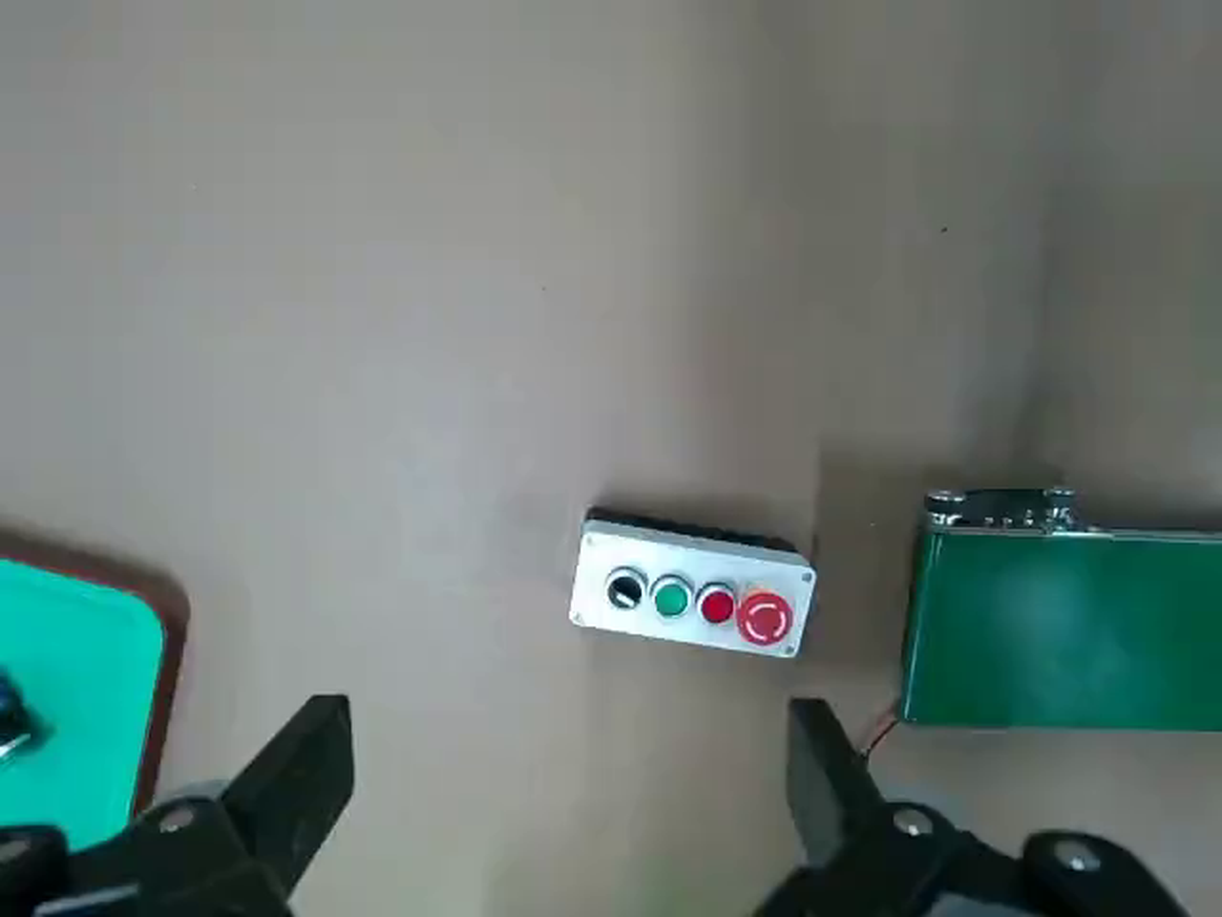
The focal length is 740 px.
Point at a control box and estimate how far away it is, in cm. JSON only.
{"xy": [663, 581], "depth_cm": 52.4}
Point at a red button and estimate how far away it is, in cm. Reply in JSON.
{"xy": [766, 616], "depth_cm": 51.5}
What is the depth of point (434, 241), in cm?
54.3
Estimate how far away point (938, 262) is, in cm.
55.2
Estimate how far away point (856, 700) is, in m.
0.62
